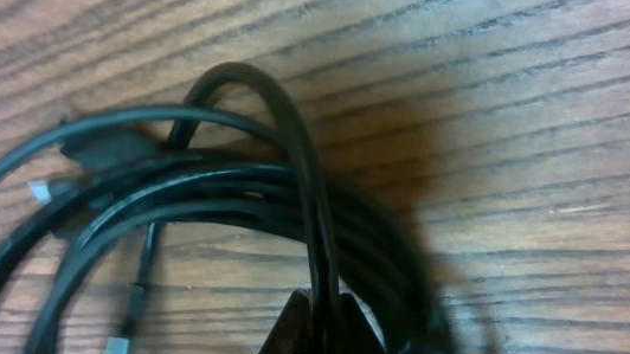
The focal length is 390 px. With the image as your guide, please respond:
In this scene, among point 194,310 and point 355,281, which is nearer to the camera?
point 355,281

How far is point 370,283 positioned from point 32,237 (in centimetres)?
11.8

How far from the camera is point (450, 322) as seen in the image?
118mm

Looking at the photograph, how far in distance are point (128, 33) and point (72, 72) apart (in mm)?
24

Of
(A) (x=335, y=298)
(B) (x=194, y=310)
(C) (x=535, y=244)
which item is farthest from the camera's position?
(B) (x=194, y=310)

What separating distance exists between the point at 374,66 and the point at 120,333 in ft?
0.425

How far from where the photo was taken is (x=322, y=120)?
112 millimetres

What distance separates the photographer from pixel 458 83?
0.103 m

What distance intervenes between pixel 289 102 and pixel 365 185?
33mm

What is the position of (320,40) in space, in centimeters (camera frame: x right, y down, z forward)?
(0.2, -3.8, 10.8)

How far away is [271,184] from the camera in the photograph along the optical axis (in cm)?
11.5

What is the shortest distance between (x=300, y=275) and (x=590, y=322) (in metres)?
0.088

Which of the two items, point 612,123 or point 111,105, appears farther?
point 111,105

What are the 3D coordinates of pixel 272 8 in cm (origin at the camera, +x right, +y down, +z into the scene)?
(-1.2, -4.8, 10.8)

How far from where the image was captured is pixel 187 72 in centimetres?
11.7

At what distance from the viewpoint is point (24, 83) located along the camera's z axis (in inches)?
5.07

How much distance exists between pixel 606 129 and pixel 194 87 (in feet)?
0.382

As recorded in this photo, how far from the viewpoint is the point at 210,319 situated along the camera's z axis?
13.5cm

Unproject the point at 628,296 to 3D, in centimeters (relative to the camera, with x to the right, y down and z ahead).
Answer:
(9.0, 3.5, 10.6)

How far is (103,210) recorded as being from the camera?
0.416 feet

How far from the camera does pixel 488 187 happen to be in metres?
0.107

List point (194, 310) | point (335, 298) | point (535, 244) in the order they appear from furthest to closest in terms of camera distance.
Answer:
point (194, 310), point (535, 244), point (335, 298)
